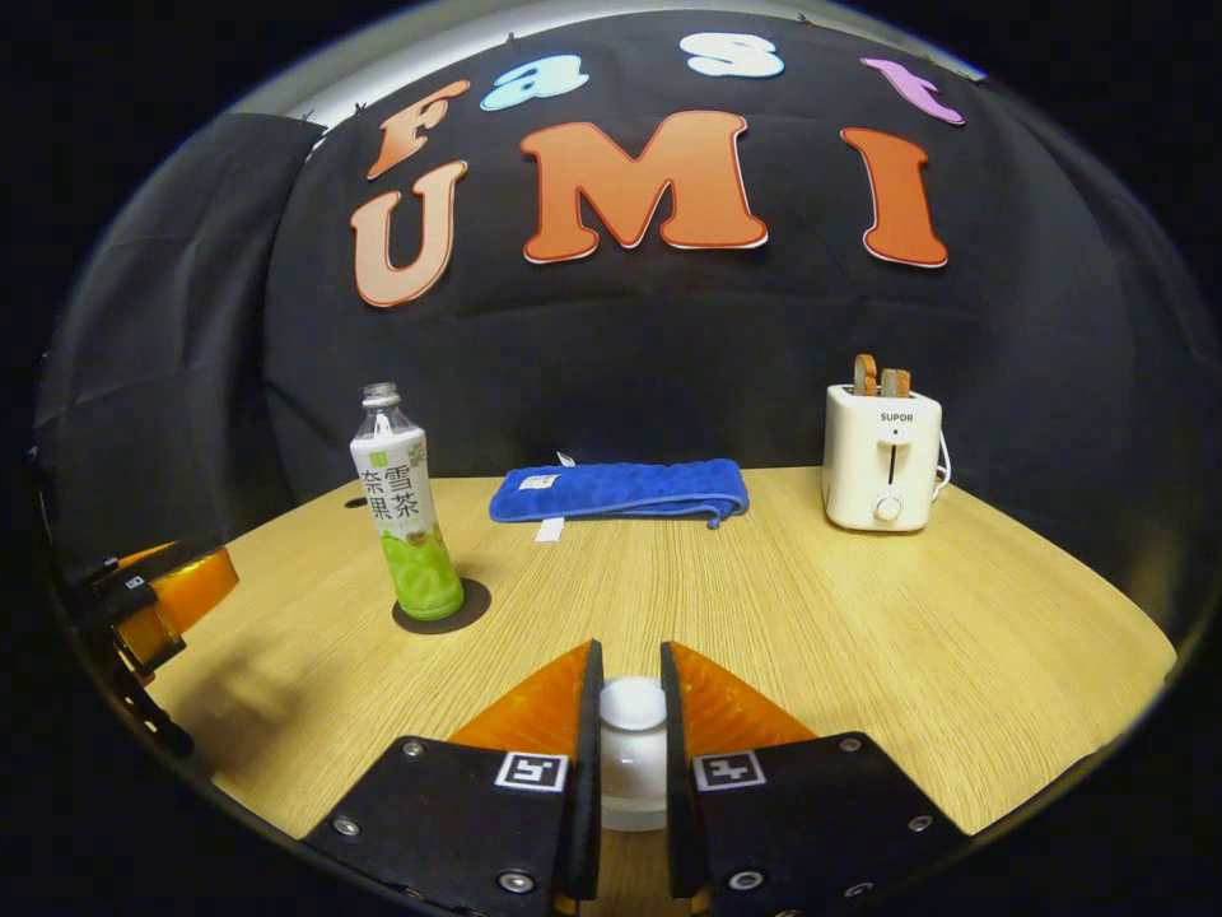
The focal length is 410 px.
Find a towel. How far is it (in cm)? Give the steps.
Location: (623, 492)
Opposite edges: (489, 503), (744, 481)
Size in pixels = sqrt((744 - 489)**2 + (503 - 481)**2) = 256 px
Actual size ~ 36.7 cm
Depth = focal length * actual size / size in pixels = 410 * 36.7 / 256 = 58.8 cm
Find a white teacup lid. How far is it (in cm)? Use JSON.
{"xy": [633, 703], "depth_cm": 11.0}
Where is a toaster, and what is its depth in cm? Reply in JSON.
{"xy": [881, 456], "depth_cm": 38.3}
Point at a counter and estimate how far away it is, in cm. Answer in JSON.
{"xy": [828, 611], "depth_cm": 28.4}
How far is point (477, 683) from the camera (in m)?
0.225
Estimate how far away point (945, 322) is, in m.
0.504
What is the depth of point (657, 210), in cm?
52.7
